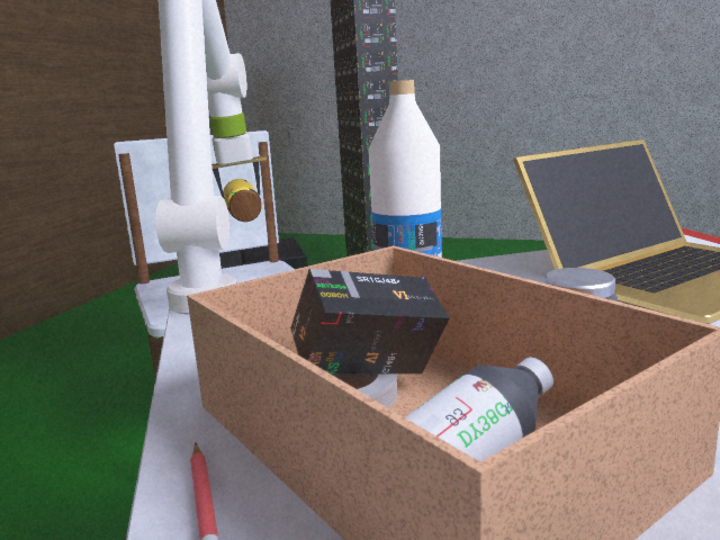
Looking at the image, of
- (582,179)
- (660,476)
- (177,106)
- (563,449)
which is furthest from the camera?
(582,179)

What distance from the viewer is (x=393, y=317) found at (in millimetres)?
555

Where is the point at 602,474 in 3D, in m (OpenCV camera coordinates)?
(0.145, 0.122, 0.361)

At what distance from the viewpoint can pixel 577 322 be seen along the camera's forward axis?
531 mm

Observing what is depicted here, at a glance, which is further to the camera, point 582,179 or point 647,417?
point 582,179

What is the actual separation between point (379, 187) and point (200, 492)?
0.411 meters

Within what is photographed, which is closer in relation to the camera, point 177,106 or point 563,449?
point 563,449

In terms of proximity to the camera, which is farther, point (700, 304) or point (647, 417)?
point (700, 304)

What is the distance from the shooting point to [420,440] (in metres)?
0.323

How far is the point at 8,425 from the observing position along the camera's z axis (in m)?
1.896

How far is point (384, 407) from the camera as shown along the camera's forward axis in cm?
35.4

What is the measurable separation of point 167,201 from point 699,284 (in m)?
0.776

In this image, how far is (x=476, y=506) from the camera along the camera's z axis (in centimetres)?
29.6

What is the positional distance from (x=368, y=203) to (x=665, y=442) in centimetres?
223.1

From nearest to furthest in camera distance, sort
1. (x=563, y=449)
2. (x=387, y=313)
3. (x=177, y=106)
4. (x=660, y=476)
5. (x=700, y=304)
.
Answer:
(x=563, y=449)
(x=660, y=476)
(x=387, y=313)
(x=700, y=304)
(x=177, y=106)

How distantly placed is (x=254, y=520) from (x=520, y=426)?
206mm

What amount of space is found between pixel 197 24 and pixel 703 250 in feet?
2.938

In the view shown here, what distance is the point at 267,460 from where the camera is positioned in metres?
0.506

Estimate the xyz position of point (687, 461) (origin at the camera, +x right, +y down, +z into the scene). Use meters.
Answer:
(0.235, 0.138, 0.433)

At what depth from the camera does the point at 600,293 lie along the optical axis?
0.566m

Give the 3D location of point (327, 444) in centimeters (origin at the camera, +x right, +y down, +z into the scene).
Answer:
(-2.2, 11.9, 41.1)

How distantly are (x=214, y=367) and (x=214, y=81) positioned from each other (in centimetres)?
72.1

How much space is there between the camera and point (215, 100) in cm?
114.3
